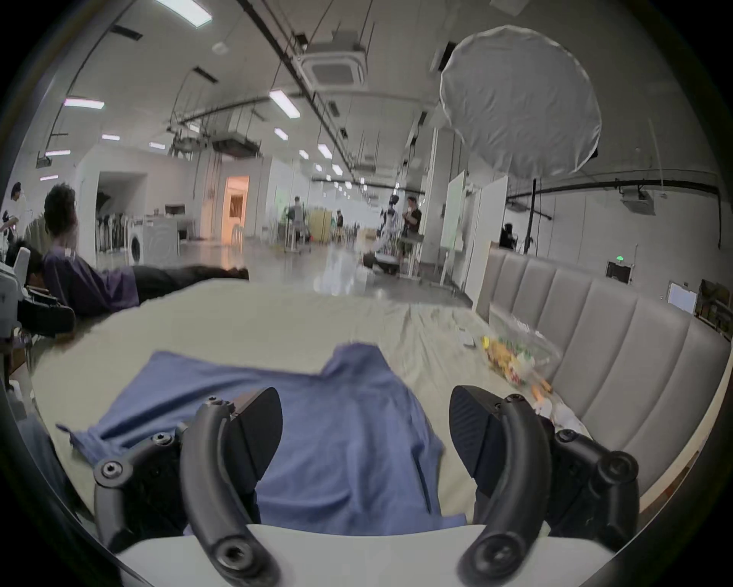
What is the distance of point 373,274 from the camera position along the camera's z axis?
3341 millimetres

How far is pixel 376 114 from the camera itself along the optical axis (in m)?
5.294

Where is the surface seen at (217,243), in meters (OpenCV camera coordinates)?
(-4.615, -1.553, 5.572)

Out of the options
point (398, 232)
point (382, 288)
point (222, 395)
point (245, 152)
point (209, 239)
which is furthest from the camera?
point (209, 239)

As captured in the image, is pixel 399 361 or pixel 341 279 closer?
pixel 399 361

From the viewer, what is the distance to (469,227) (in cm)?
342.2

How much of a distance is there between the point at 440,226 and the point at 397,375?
217.74 inches

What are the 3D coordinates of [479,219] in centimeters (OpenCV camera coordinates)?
(176.7, -117.5, 299.5)

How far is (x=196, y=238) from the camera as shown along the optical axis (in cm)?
570.3

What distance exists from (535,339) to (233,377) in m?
0.697

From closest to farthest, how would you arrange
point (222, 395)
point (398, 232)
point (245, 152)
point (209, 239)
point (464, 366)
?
point (222, 395), point (464, 366), point (398, 232), point (245, 152), point (209, 239)

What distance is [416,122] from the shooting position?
503.1cm

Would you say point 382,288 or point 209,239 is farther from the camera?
point 209,239

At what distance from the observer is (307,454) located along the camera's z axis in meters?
0.280

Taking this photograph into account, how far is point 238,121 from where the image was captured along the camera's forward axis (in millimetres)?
4572

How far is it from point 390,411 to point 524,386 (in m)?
0.386

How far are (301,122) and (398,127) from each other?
3.168 metres

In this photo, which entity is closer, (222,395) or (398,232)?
(222,395)

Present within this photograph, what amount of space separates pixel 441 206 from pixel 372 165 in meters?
3.270

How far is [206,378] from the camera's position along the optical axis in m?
0.372

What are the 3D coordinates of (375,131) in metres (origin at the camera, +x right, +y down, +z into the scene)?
(0.286, -5.490, 6.021)

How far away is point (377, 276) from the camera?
153.36 inches

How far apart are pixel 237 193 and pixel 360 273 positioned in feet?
19.633
